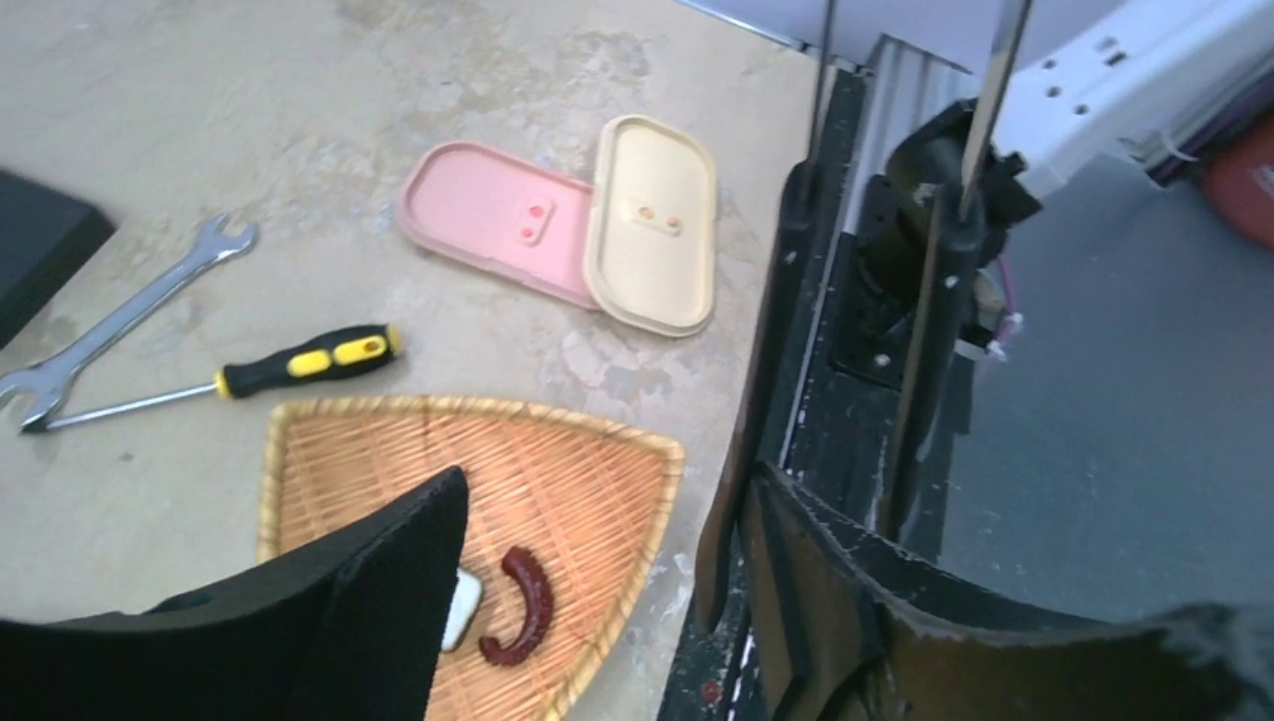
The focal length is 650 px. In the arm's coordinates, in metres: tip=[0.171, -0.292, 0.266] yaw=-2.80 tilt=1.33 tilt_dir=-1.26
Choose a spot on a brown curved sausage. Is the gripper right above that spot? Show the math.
Brown curved sausage: pixel (519, 564)
Going straight down, the gripper lands at: (565, 608)
Error right in the picture ≈ -0.026 m
Error up in the picture ≈ 0.021 m
Picture right, in the arm's axes = (cos(yaw), sin(yaw)) = (cos(-2.80), sin(-2.80)) = (-0.942, -0.335)
Picture up, in the arm's axes = (-sin(yaw), cos(yaw)) = (0.335, -0.942)
Move = error right · picture right + error up · picture up = -0.026 · (-0.942, -0.335) + 0.021 · (0.335, -0.942) = (0.032, -0.011) m
Goal = tip + move = (0.171, -0.292) + (0.032, -0.011) = (0.203, -0.303) m
Length of the move = √(0.032² + (-0.011)²) = 0.034 m
Lined up (within 0.02 m)? 0.034 ≥ 0.02, so no
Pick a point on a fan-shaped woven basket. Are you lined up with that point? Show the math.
Fan-shaped woven basket: pixel (573, 476)
Going straight down, the gripper lands at: (565, 608)
Error right in the picture ≈ 0.001 m
Error up in the picture ≈ 0.071 m
Picture right, in the arm's axes = (cos(yaw), sin(yaw)) = (cos(-2.80), sin(-2.80)) = (-0.942, -0.335)
Picture up, in the arm's axes = (-sin(yaw), cos(yaw)) = (0.335, -0.942)
Move = error right · picture right + error up · picture up = 0.001 · (-0.942, -0.335) + 0.071 · (0.335, -0.942) = (0.023, -0.067) m
Goal = tip + move = (0.171, -0.292) + (0.023, -0.067) = (0.194, -0.359) m
Length of the move = √(0.023² + (-0.067)²) = 0.071 m
Lined up (within 0.02 m)? 0.071 ≥ 0.02, so no
